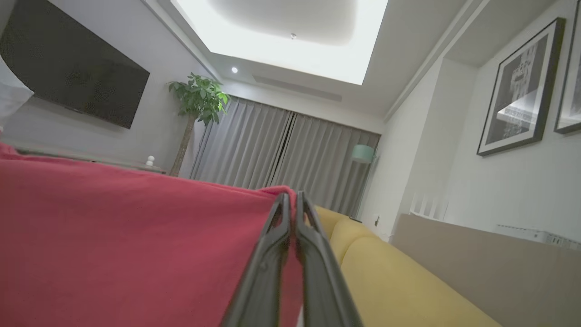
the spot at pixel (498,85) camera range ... 1266mm.
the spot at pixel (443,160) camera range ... 1598mm.
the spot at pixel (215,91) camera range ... 3252mm.
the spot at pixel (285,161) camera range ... 3729mm.
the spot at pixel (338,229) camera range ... 2169mm.
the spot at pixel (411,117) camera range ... 2054mm.
